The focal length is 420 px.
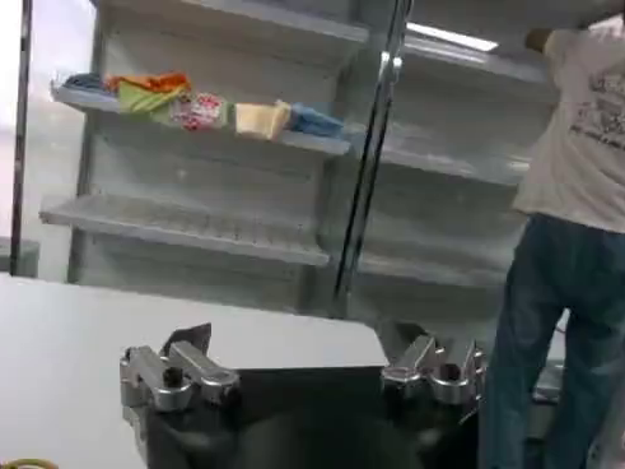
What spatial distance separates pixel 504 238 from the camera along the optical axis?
1.683 metres

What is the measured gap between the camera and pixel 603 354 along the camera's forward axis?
3.732 feet

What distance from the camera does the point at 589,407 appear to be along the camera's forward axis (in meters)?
1.178

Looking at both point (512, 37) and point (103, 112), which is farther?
point (103, 112)

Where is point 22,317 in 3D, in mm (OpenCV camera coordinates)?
(-346, 99, 476)

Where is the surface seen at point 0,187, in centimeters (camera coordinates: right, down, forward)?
(-135.3, -20.2, 173.9)

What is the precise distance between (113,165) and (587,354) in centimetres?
165.2

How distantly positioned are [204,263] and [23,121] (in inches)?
30.88

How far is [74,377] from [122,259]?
52.06 inches

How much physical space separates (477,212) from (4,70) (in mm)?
1987

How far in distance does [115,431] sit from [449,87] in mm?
1377

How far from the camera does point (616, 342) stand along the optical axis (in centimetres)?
112.4

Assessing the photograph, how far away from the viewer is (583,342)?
115.0 centimetres

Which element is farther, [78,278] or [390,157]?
[78,278]

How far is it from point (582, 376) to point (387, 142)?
86.7 centimetres

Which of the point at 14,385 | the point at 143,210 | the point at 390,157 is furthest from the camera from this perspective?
the point at 143,210

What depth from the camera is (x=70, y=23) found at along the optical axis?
4.212 ft

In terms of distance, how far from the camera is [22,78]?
1044 millimetres

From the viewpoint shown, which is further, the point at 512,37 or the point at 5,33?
the point at 5,33

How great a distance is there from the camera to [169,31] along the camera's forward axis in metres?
1.512

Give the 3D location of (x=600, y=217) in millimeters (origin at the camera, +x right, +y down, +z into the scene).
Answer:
(696, -41, 1057)

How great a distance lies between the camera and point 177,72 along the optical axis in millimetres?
1556

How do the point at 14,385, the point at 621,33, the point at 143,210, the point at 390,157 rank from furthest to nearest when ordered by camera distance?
the point at 143,210 → the point at 390,157 → the point at 621,33 → the point at 14,385
